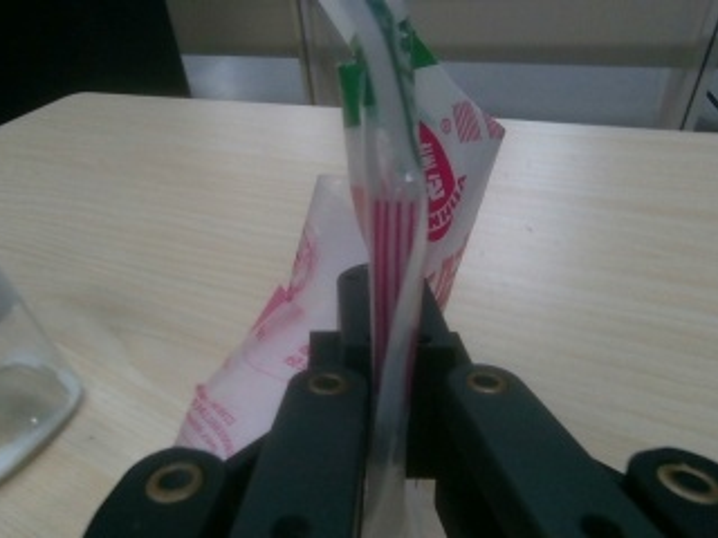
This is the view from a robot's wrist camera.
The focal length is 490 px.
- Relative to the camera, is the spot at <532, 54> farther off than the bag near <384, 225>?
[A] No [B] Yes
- [B]
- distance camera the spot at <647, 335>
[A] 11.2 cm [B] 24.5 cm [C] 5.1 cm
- [B]
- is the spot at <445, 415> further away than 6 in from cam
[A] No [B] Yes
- [A]
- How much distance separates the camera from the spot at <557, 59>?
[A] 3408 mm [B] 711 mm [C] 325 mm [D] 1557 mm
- [D]
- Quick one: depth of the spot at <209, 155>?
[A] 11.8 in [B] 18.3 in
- [B]
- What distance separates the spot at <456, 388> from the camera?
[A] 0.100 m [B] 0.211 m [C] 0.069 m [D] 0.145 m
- [C]
